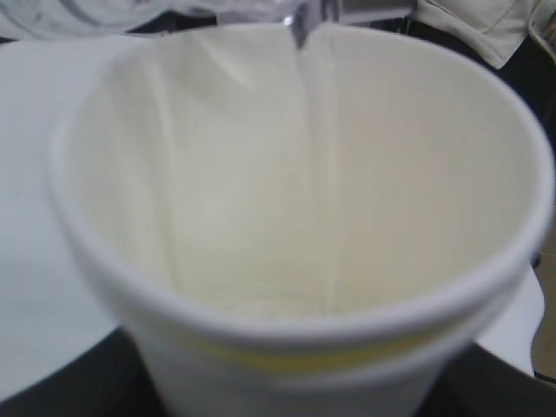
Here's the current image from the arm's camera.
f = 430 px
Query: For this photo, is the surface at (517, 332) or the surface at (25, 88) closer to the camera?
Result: The surface at (517, 332)
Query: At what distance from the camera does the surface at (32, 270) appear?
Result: 27.5 centimetres
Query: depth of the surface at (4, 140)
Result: 39.3 centimetres
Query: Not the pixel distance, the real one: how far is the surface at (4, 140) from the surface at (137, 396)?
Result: 40.4 centimetres
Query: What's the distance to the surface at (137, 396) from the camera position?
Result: 6.9 centimetres
